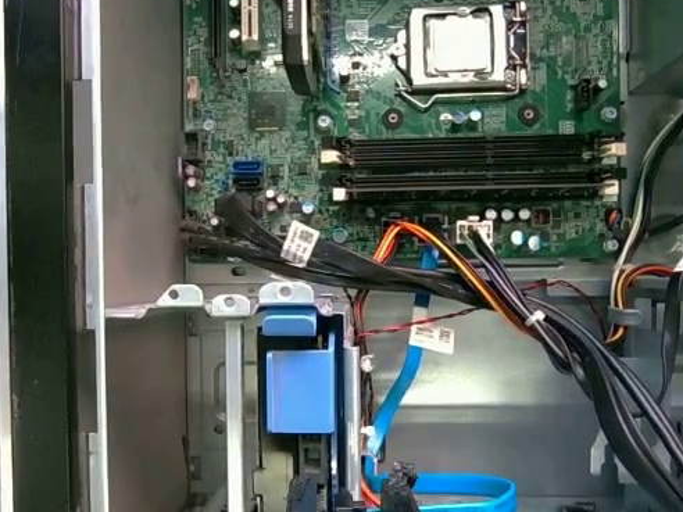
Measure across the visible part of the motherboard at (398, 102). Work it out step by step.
Physical span ≈ 24.3 cm
Edges: (185, 102), (619, 102)
Span in pixels = 619 - 185 = 434 px
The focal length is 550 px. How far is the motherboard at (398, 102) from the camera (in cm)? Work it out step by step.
Depth = focal length * physical span / span in pixels = 550 * 24.3 / 434 = 30.8 cm
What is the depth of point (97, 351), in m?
0.17
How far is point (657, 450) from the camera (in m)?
0.23
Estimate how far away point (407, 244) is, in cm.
30.7
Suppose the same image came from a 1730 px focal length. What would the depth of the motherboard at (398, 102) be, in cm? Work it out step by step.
Depth = focal length * physical span / span in pixels = 1730 * 24.3 / 434 = 96.9 cm
